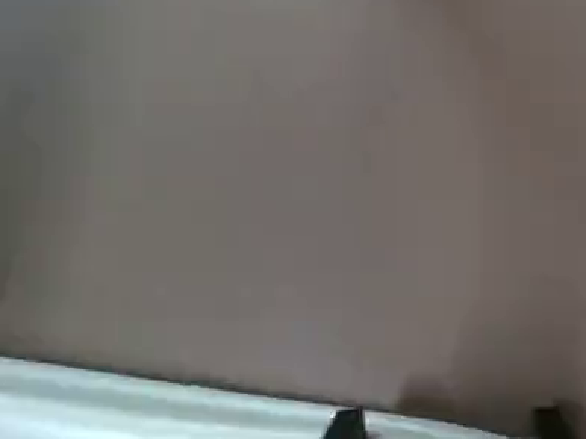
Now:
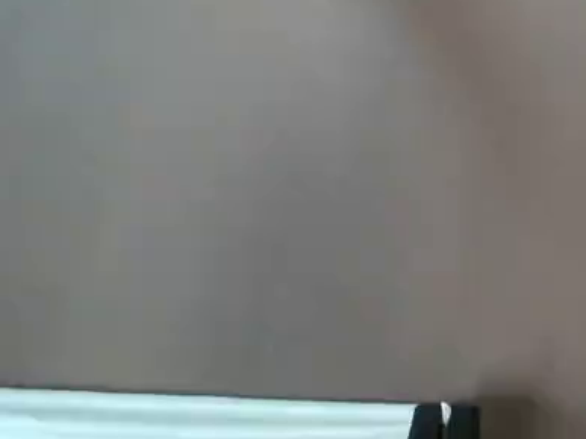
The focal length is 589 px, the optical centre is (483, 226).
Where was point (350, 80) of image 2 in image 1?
[333, 20]
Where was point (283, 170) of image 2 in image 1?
[265, 115]
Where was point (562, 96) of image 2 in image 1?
[556, 32]
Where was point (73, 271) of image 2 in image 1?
[50, 224]
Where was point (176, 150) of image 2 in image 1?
[152, 97]
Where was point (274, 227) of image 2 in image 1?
[257, 175]
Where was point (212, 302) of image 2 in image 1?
[195, 253]
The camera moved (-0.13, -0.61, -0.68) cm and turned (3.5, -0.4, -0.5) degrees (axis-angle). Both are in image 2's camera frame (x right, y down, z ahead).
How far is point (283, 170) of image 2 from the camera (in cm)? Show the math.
Same point in image 1: (265, 115)
Lens distortion: small
Without the rotation = (265, 115) rotated by (-3.5, 0.4, 0.5) degrees = (273, 150)
Shift in y = 150 - 170 = -20 px
Pixels from centre = 150 - 226 = -76 px
Depth = (focal length × move down - pixels from centre × move ahead) / shift = (589 × (-0.61) - (-76) × (-0.68)) / (-20) = (-359.29 - 51.68) / (-20) = -410.97 / (-20) = 20.5 cm
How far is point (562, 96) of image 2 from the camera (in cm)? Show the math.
Same point in image 1: (556, 32)
Lens distortion: small
Without the rotation = (556, 32) rotated by (-3.5, 0.4, 0.5) degrees = (560, 72)
Shift in y = 72 - 96 = -24 px
Pixels from centre = 72 - 226 = -154 px
Depth = (focal length × move down - pixels from centre × move ahead) / shift = (589 × (-0.61) - (-154) × (-0.68)) / (-24) = (-359.29 - 104.72) / (-24) = -464.01 / (-24) = 19.3 cm
